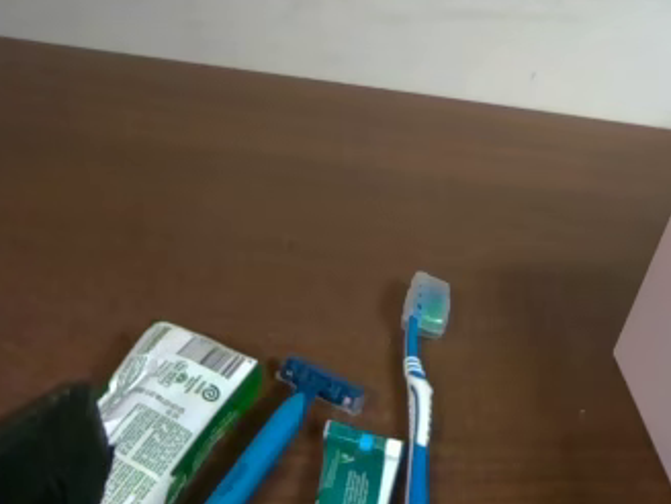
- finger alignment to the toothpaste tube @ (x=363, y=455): 2.8 centimeters to the left, then 14.9 centimeters down
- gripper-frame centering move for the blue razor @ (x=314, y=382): 5.3 centimeters to the left, then 14.3 centimeters down
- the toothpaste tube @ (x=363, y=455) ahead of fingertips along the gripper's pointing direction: 12.3 centimeters
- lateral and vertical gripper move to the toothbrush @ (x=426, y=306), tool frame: 0.3 centimeters to the left, then 14.5 centimeters down
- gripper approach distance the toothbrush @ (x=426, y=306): 21.6 centimeters
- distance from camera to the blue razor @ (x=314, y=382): 30.0 centimeters
